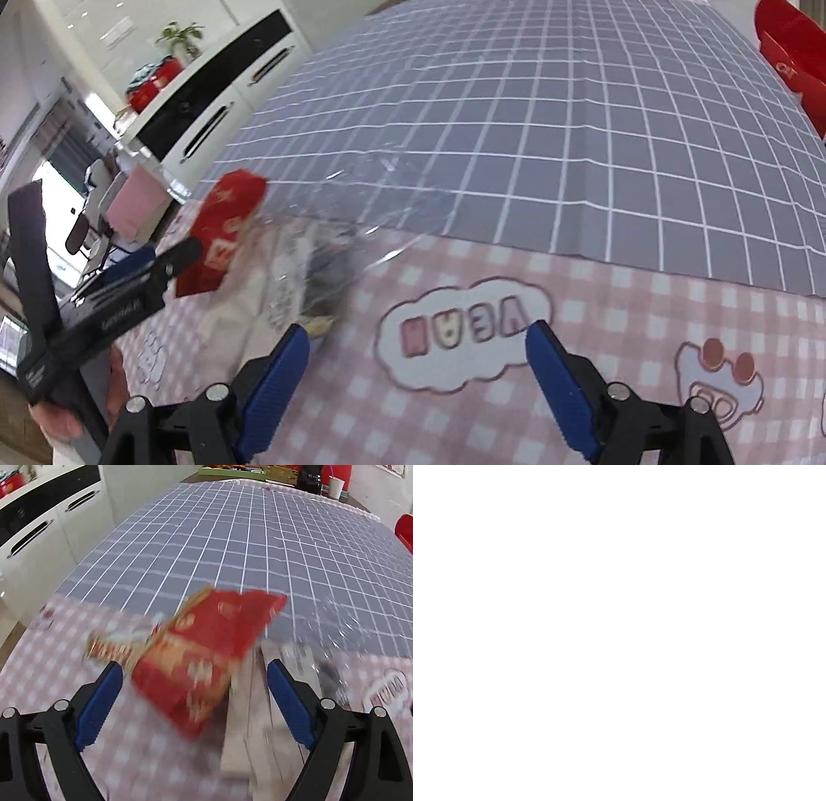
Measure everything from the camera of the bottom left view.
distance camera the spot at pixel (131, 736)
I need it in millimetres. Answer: 146
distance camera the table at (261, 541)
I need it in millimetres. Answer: 319
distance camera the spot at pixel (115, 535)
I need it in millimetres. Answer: 335
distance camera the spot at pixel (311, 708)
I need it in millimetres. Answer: 74
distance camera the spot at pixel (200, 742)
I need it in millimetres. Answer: 146
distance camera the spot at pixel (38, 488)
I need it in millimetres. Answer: 524
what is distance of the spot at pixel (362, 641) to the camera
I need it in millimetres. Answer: 199
